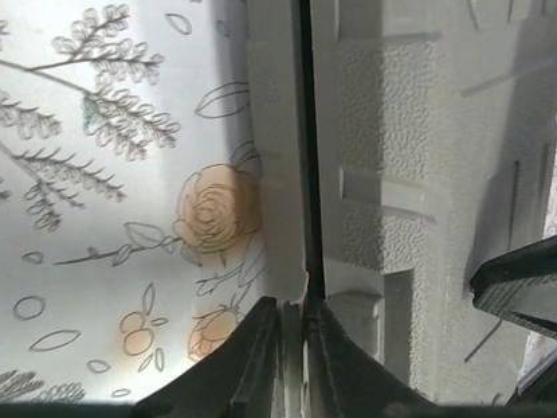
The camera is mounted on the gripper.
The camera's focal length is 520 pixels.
Checking: how far is the spot at (538, 96) from my camera right now? Round it. Say it as you would aloud. -> seventeen centimetres
What distance is the spot at (248, 35) from the camera at? Round it. Say it as you would aloud. -> fourteen centimetres
what depth is the spot at (521, 45) at
Round it. Say it as you would aloud. -> fifteen centimetres
What is the distance between the spot at (352, 122) and the spot at (248, 35), measured point to point? Round it. Say it as you would aloud. -> four centimetres
